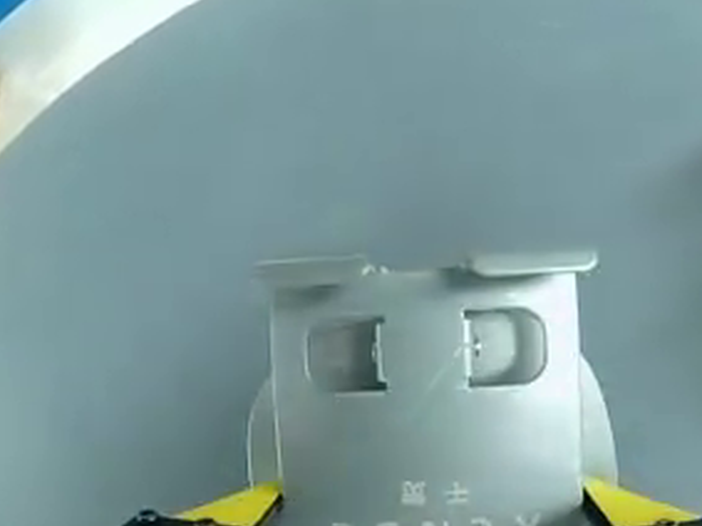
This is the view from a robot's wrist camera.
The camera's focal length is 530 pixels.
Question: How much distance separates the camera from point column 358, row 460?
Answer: 10.0 centimetres

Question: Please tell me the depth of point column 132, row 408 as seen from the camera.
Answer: 27.8 centimetres

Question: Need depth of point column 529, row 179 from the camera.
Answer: 25.7 centimetres

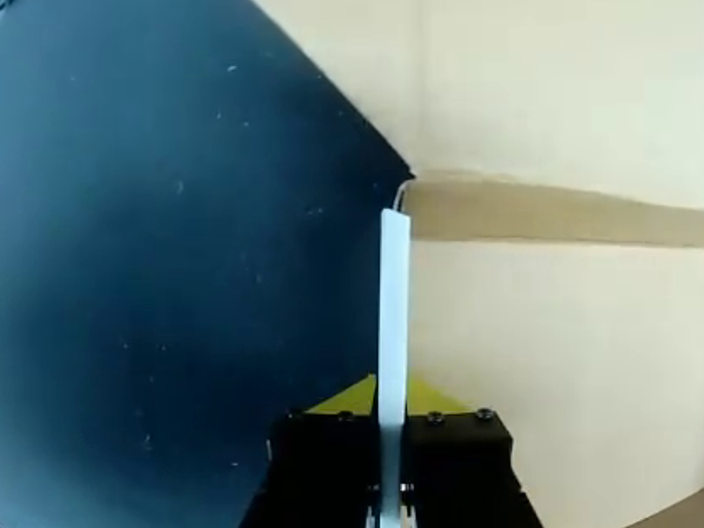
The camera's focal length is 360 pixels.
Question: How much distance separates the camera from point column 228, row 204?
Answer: 11.9 centimetres

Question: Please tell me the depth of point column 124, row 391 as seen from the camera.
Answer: 11.8 centimetres

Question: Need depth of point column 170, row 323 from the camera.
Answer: 11.8 centimetres

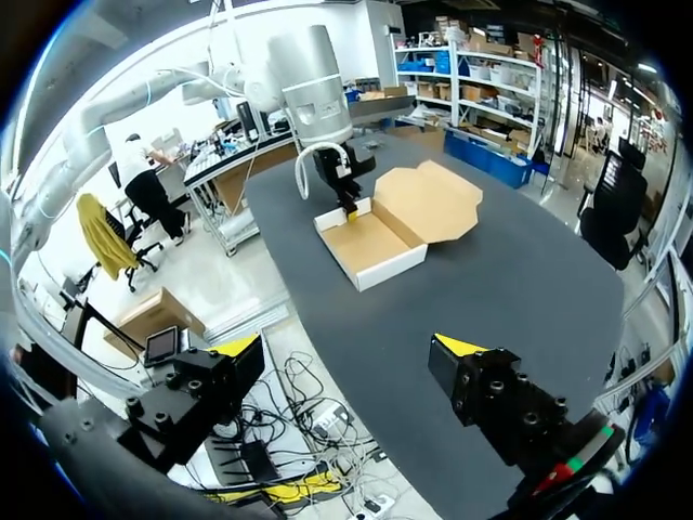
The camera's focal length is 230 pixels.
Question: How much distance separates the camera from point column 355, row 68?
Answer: 272.0 centimetres

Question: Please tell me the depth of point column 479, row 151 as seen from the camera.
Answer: 202.8 centimetres

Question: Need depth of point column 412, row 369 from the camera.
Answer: 28.3 centimetres

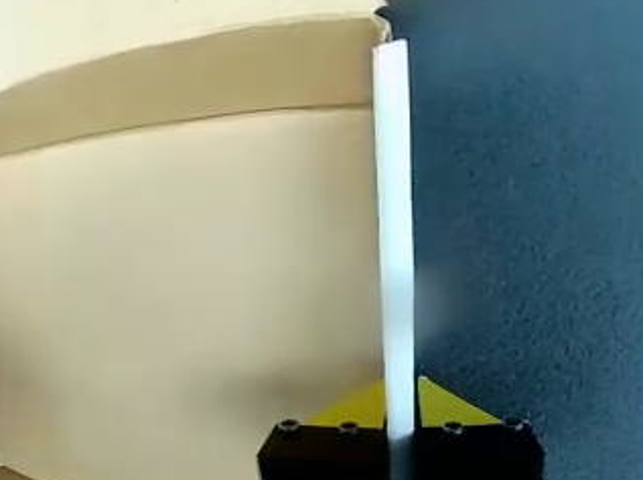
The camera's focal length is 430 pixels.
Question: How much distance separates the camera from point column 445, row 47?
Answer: 10.6 centimetres

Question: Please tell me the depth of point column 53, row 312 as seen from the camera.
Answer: 15.4 centimetres

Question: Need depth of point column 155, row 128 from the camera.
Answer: 13.8 centimetres

